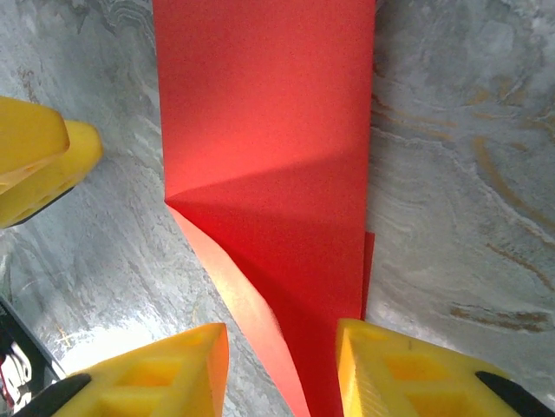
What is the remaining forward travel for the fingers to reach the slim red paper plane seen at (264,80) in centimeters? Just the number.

6.1

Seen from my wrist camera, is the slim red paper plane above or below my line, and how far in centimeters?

up: 6.2

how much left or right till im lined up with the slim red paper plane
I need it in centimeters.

left: 0.6

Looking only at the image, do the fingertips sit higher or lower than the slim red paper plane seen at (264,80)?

lower

